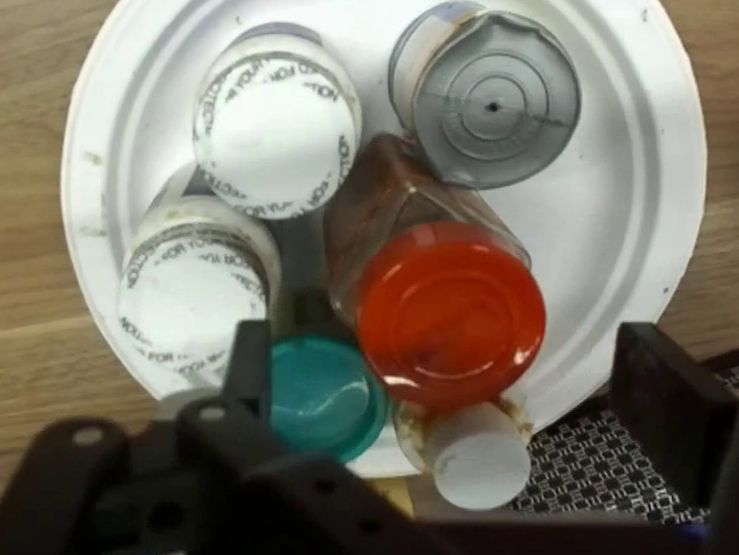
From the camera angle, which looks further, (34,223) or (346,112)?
(34,223)

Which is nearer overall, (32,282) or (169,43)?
(169,43)

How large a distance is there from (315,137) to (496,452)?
9.6cm

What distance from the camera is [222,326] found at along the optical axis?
0.191 metres

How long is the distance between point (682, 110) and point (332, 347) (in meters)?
0.137

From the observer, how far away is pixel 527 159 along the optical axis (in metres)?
0.200

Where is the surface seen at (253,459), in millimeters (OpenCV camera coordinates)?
(-16, 25, 102)

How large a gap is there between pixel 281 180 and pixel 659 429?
98 millimetres

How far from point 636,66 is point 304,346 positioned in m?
0.138

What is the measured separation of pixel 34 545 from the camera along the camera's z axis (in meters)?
0.086

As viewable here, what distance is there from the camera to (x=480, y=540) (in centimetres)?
9.3

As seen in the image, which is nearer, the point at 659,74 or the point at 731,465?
the point at 731,465

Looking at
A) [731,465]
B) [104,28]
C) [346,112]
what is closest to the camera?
[731,465]

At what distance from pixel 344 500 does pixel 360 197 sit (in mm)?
131

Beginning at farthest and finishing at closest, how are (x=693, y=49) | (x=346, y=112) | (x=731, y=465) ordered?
(x=693, y=49) → (x=346, y=112) → (x=731, y=465)

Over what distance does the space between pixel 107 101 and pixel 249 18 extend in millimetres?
54

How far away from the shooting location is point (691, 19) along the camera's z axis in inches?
10.02

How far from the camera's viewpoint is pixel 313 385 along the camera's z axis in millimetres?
237

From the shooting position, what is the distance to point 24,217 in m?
0.259

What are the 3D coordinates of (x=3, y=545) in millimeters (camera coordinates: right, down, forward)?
(-44, 32, 86)

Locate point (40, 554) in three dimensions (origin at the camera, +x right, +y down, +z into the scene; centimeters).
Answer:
(-3.9, 3.3, 8.5)

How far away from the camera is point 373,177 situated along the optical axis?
0.706 feet

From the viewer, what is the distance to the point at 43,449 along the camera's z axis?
0.342 ft
